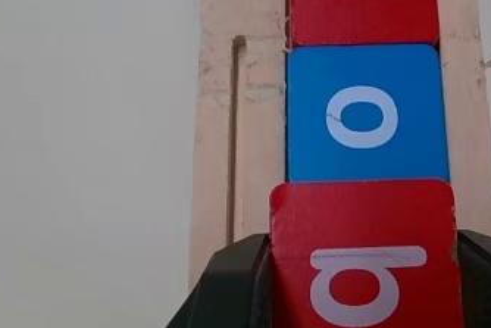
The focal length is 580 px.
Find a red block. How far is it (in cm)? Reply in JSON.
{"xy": [363, 250], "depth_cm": 9.3}
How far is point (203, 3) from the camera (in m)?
0.125
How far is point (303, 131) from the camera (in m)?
0.111
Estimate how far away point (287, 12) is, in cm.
12.2
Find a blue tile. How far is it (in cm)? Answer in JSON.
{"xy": [363, 103], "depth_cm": 11.1}
